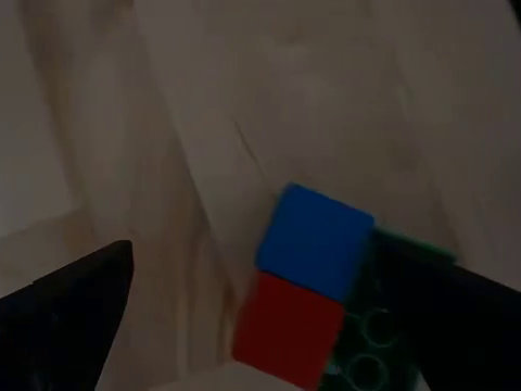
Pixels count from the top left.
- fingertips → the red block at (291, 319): 2.1 centimeters
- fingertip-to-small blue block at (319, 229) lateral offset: right 1.9 centimeters
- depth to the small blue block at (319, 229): 11.0 centimeters
